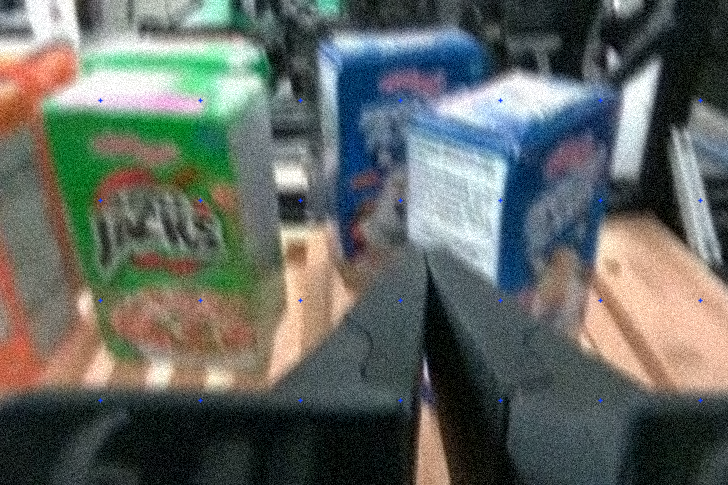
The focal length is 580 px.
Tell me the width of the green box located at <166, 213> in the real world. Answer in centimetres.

Approximately 8.2 cm.

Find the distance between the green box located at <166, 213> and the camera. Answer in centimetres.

Approximately 21.4 cm.

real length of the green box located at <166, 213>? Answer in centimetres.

Approximately 12.6 cm.

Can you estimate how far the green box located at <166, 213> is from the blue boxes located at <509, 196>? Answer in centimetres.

Approximately 12.6 cm.

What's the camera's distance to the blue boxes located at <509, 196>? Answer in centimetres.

Approximately 16.7 cm.

